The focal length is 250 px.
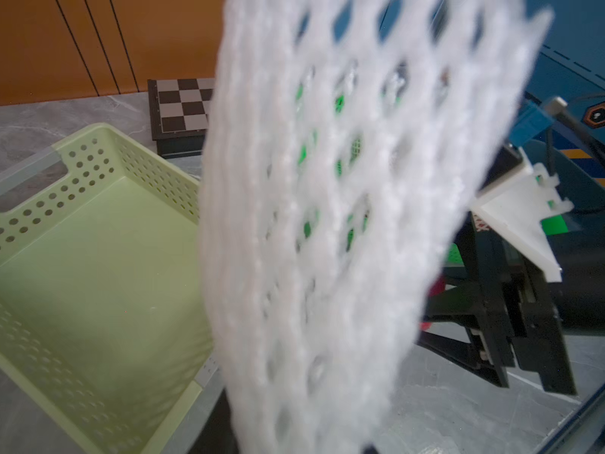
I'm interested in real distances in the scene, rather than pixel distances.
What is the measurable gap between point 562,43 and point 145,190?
846mm

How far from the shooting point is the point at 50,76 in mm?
409

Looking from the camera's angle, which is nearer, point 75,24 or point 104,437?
point 104,437

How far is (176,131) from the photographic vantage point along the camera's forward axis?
0.384 meters

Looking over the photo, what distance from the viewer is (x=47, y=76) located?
16.00 inches

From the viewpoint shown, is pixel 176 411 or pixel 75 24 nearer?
pixel 176 411

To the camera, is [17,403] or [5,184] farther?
[5,184]

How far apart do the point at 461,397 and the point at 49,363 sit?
42.4 centimetres

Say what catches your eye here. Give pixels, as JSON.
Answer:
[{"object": "net", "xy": [340, 235]}]

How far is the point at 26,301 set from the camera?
0.830 feet

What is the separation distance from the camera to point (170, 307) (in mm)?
284

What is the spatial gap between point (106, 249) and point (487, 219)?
1.246 ft

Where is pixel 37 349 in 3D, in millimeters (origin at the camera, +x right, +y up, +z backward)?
(-241, -104, -213)

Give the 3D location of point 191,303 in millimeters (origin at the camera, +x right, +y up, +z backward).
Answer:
(-133, -84, -291)

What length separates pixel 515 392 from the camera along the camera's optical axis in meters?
0.328

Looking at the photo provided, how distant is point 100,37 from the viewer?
1.334 feet

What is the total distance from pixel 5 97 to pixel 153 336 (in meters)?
0.498

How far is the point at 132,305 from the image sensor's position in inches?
10.85
